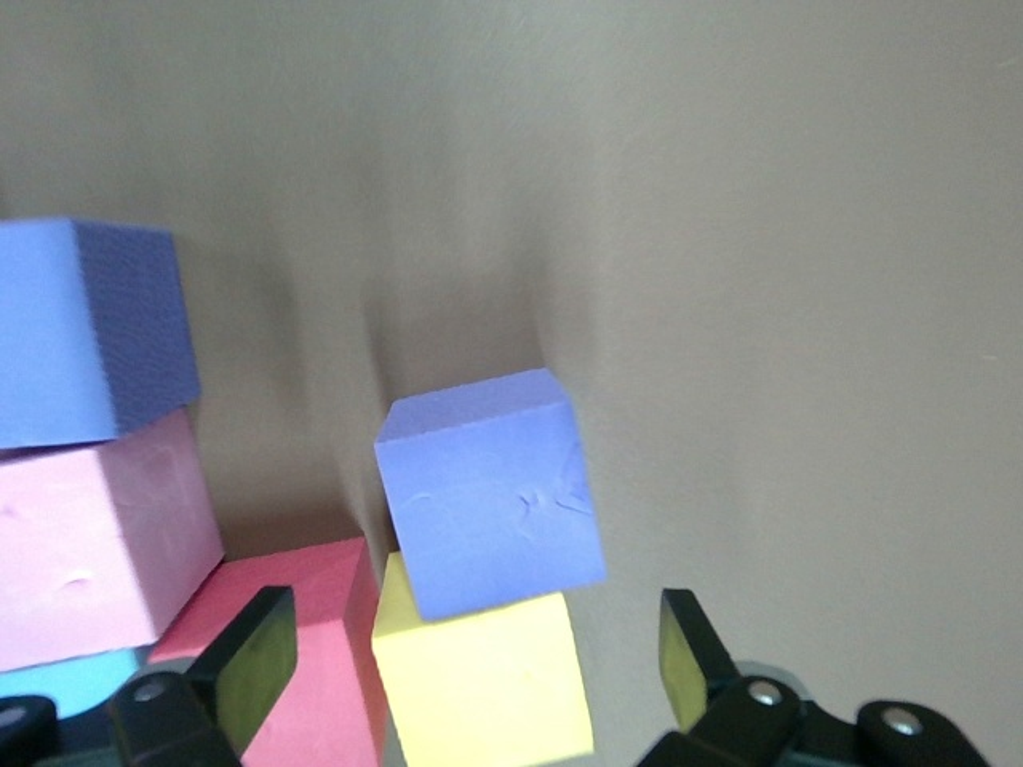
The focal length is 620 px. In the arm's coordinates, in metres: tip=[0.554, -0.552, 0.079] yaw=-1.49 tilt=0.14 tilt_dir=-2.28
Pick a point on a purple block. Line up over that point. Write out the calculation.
Purple block: at (481, 462)
Where the gripper would land: (475, 597)
Error right in the image ~ 0.003 m
Error up in the image ~ 0.040 m
Image right, in the arm's axes = (cos(yaw), sin(yaw)) = (cos(-1.49), sin(-1.49)) = (0.081, -0.997)
Image up, in the arm's axes = (-sin(yaw), cos(yaw)) = (0.997, 0.081)
Move = error right * image right + error up * image up = 0.003 * (0.081, -0.997) + 0.040 * (0.997, 0.081) = (0.040, 0.000) m
Goal = tip + move = (0.554, -0.552) + (0.040, 0.000) = (0.594, -0.552) m
Distance to move = sqrt(0.040**2 + 0.000**2) = 0.040 m
Lined up to begin with (within 0.02 m)? 0.040 >= 0.02, so no
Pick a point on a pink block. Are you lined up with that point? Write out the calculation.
Pink block: at (107, 526)
Where the gripper would land: (475, 597)
Error right in the image ~ -0.106 m
Error up in the image ~ 0.023 m
Image right, in the arm's axes = (cos(yaw), sin(yaw)) = (cos(-1.49), sin(-1.49)) = (0.081, -0.997)
Image up, in the arm's axes = (-sin(yaw), cos(yaw)) = (0.997, 0.081)
Move = error right * image right + error up * image up = -0.106 * (0.081, -0.997) + 0.023 * (0.997, 0.081) = (0.014, 0.108) m
Goal = tip + move = (0.554, -0.552) + (0.014, 0.108) = (0.568, -0.444) m
Distance to move = sqrt(0.014**2 + 0.108**2) = 0.109 m
Lined up (within 0.02 m)? 0.109 >= 0.02, so no
